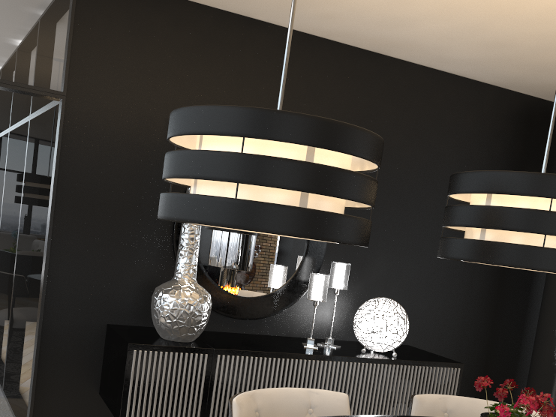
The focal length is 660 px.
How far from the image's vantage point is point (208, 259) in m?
4.16

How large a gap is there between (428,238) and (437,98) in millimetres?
989

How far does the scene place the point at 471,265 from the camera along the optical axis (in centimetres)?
508

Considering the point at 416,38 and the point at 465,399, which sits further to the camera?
the point at 416,38

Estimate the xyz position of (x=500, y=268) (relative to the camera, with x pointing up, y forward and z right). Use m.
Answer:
(-0.47, 5.20, 1.72)

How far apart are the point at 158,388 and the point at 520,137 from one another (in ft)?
11.1

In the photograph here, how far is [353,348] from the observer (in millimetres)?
4305

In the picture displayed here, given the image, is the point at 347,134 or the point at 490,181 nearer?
the point at 347,134

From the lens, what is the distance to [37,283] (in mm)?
3726

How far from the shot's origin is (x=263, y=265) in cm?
432

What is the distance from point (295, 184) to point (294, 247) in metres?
2.99

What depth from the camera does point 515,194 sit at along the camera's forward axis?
1864 mm

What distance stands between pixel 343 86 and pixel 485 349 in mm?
2325

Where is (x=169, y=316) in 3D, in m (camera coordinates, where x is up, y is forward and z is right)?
(-0.59, 3.56, -0.59)

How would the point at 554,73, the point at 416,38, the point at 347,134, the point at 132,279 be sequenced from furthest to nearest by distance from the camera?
1. the point at 554,73
2. the point at 416,38
3. the point at 132,279
4. the point at 347,134

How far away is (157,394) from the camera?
11.3 feet

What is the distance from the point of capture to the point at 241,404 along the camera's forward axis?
94.3 inches

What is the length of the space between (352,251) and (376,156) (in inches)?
121

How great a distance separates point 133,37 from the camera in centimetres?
396

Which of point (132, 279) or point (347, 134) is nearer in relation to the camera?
point (347, 134)

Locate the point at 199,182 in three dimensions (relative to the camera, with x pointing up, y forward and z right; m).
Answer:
(0.06, 1.59, -0.19)

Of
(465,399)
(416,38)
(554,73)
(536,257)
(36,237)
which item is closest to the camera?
(536,257)

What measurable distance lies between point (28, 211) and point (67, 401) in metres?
1.15
